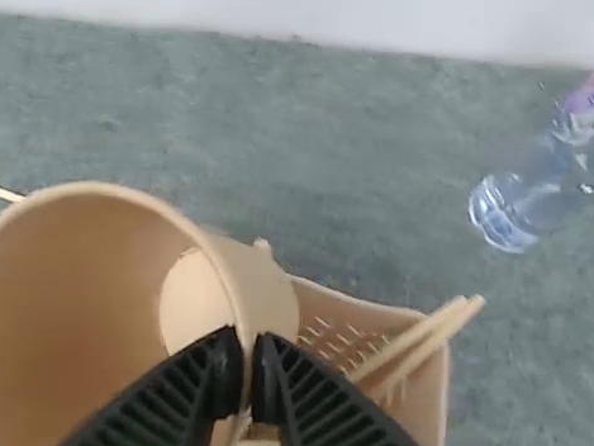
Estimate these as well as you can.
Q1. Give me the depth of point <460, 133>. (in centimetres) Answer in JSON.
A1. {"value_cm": 51.2}

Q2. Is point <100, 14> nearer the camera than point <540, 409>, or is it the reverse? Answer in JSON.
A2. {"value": "point <540, 409>"}

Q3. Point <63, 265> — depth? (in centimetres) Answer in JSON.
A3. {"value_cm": 18.7}

